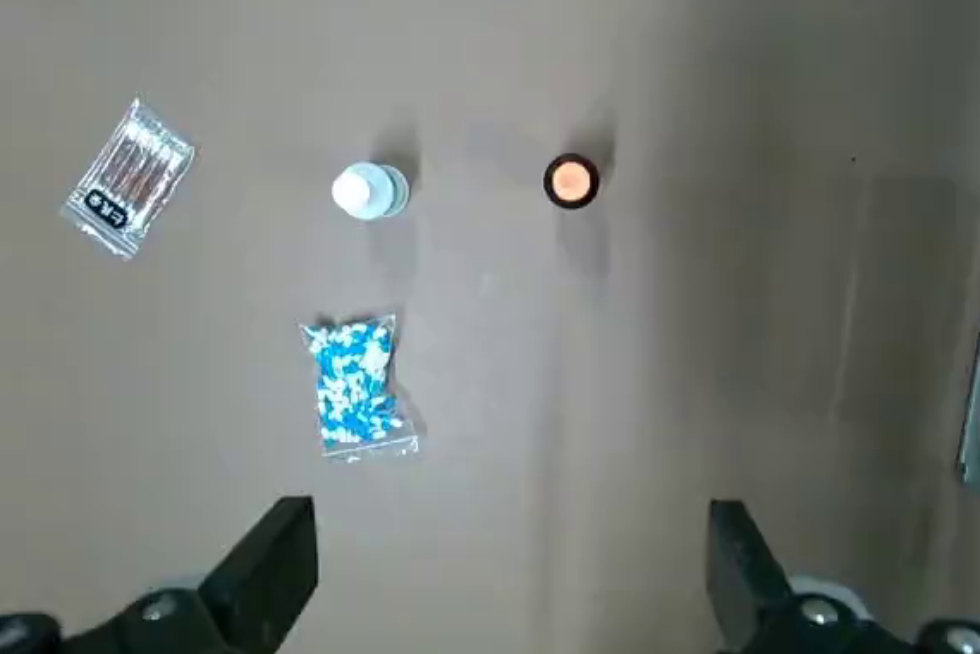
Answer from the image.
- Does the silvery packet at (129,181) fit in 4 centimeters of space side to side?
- No.
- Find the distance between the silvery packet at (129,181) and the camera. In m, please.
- Around 0.608 meters.
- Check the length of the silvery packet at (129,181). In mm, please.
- Probably 128 millimeters.
